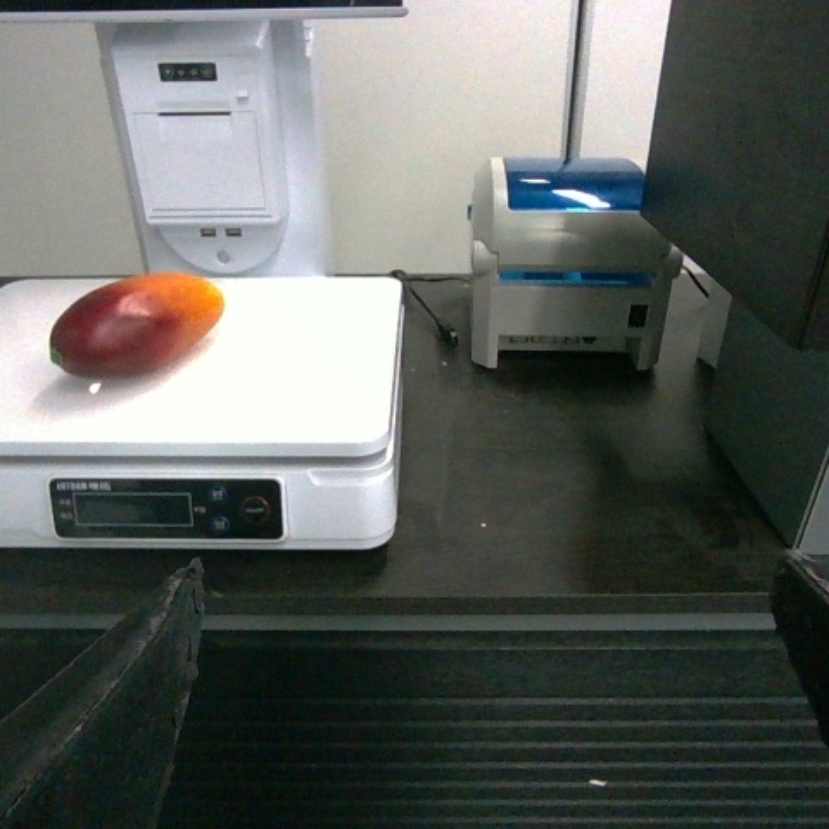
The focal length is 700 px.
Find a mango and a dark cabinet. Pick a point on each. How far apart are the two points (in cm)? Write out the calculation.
Mango: at (135, 323), depth ≈ 42.0 cm
Dark cabinet: at (802, 158), depth ≈ 30.3 cm
Offset in the image plane ≈ 34.3 cm
Depth offset = 42.0 - 30.3 = 11.7 cm
Straight-line distance = √(offset in the image plane² + depth offset²) = √(34.3² + 11.7²) = 36.2 cm
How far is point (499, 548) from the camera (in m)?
0.440
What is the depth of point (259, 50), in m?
0.574
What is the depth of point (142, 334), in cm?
42.1
